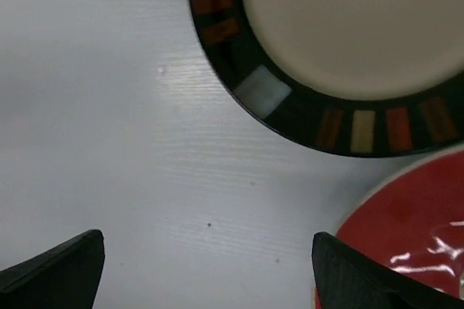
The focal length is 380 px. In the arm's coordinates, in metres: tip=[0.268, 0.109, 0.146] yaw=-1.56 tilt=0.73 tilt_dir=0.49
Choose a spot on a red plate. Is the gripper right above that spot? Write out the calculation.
Red plate: at (440, 223)
Where the gripper would land: (285, 177)
Gap right in the picture ≈ 0.099 m
Gap up in the picture ≈ -0.019 m
Picture right, in the arm's axes = (cos(yaw), sin(yaw)) = (cos(-1.56), sin(-1.56)) = (0.011, -1.000)
Picture up, in the arm's axes = (-sin(yaw), cos(yaw)) = (1.000, 0.011)
Move = gap right × picture right + gap up × picture up = 0.099 × (0.011, -1.000) + (-0.019) × (1.000, 0.011) = (-0.018, -0.099) m
New position = tip + move = (0.268, 0.109) + (-0.018, -0.099) = (0.250, 0.010) m
Distance to move = √((-0.018)² + (-0.099)²) = 0.101 m
Lined up (within 0.02 m)? 0.101 ≥ 0.02, so no
